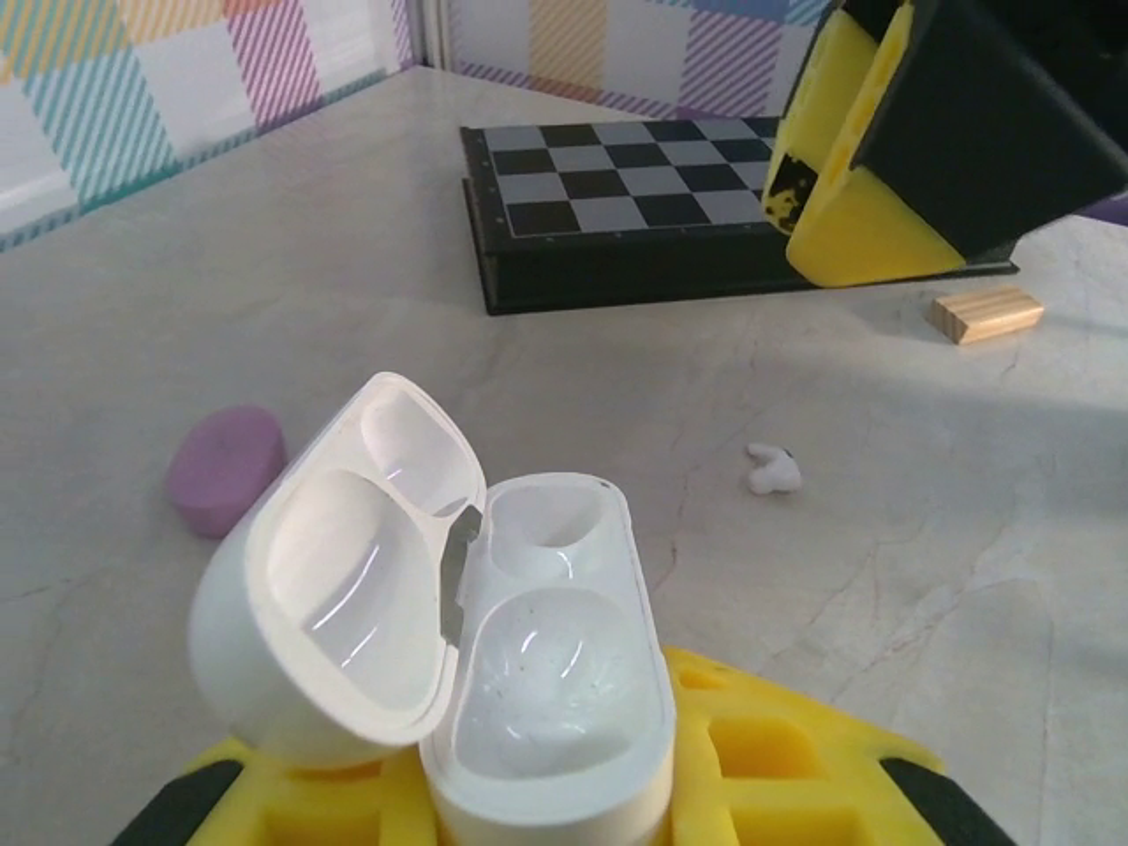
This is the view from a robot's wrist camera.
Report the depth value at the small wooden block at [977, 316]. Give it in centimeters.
39.9 centimeters.

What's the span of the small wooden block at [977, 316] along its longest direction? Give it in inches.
That's around 2.5 inches.

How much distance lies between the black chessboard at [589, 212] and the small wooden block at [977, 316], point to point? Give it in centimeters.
About 23.4 centimeters, straight-line.

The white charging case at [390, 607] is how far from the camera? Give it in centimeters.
It's about 6.3 centimeters away.

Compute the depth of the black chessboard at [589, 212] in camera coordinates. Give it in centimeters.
It's 41.6 centimeters away.

